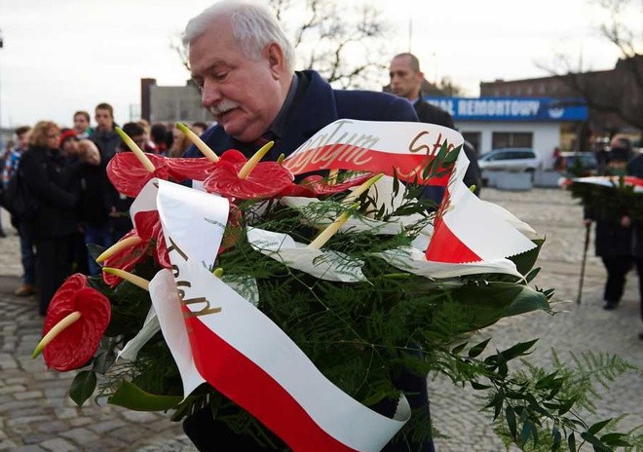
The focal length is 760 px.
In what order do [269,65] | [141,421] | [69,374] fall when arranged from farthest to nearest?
[69,374], [141,421], [269,65]

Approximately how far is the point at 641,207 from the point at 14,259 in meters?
8.33

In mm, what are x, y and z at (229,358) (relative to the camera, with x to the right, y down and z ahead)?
(-145, 209, 1195)

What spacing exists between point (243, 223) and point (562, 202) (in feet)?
83.7

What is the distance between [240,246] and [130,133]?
6370mm

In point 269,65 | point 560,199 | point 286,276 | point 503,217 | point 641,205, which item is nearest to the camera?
point 286,276

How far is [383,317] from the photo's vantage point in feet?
4.21

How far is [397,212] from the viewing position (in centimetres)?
152

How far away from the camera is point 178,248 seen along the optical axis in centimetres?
126

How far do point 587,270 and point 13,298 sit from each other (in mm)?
7785

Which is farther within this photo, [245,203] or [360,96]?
[360,96]

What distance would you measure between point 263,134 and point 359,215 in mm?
805

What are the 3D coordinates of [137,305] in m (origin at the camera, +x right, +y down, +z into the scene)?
(-0.35, 0.15, 1.44)

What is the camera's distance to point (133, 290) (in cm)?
144

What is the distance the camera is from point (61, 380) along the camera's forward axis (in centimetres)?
543

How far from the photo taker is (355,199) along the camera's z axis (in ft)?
5.01

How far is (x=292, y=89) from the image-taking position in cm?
223

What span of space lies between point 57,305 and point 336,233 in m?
0.54

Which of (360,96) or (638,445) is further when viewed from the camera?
(360,96)

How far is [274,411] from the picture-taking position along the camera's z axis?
4.05 ft

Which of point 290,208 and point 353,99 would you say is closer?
point 290,208

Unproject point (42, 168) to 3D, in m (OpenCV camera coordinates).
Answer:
(-2.64, -0.55, 7.22)

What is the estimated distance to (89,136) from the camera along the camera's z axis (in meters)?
8.55
